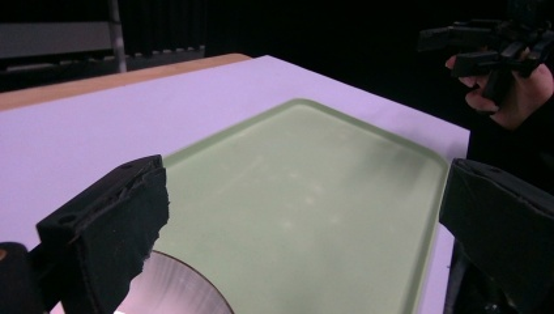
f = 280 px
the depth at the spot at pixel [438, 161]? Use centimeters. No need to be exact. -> 42 cm
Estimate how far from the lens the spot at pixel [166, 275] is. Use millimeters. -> 182 mm
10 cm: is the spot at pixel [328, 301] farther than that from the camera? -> yes
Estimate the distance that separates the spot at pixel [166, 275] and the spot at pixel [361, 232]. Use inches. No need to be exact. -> 7 in
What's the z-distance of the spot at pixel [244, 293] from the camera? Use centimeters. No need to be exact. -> 21 cm
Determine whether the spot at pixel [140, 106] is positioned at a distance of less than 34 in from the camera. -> yes
